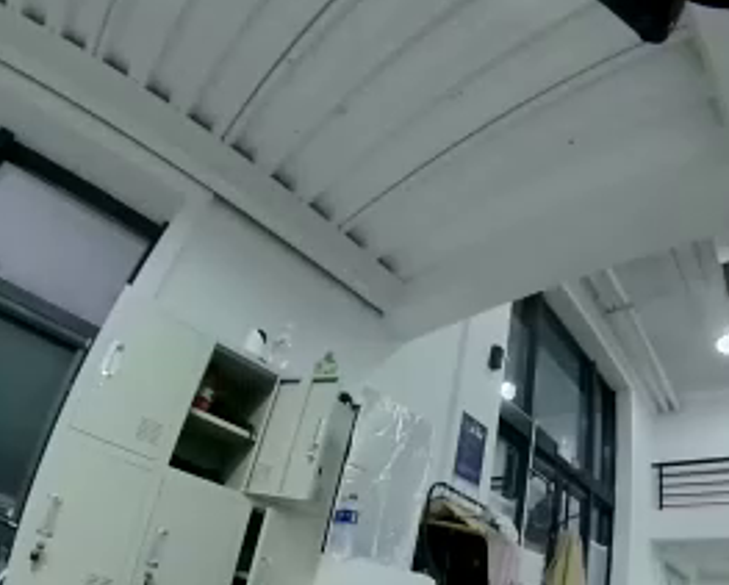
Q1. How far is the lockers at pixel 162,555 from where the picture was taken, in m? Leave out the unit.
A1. 0.94

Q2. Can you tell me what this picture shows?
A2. It is a tilted, upward-looking view of a white-walled room with pale metal cabinets, a ribbed ceiling, a clothes rack and tall dark-framed windows.

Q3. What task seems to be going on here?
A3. No clear task is visible, as the camera is just pointed up toward the cabinets and ceiling.

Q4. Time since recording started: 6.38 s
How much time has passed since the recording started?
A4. 6.38 seconds

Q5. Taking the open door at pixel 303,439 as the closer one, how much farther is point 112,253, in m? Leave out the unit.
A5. 0.77

